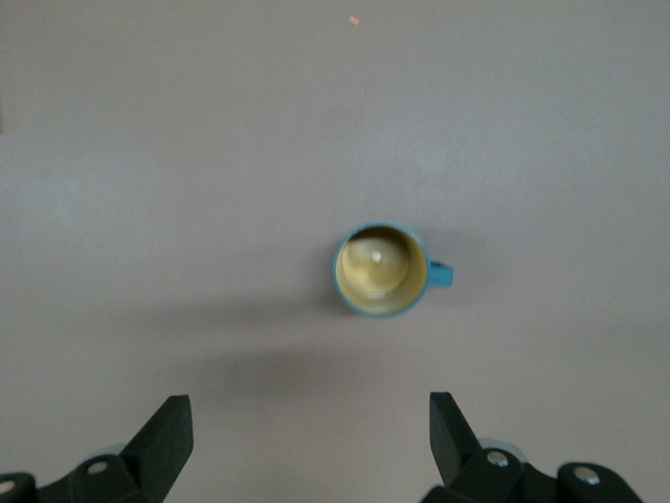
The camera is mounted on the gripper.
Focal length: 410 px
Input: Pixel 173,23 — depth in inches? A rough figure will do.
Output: Pixel 173,23 is at a depth of 17 inches.
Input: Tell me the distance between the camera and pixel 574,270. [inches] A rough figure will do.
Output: From where the picture was taken, pixel 574,270 is about 17 inches away.
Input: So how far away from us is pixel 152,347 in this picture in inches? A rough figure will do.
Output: Along the camera's viewing axis, pixel 152,347 is 18 inches out.
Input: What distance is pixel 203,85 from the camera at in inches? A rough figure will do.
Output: As far as I can tell, pixel 203,85 is 17 inches from the camera.
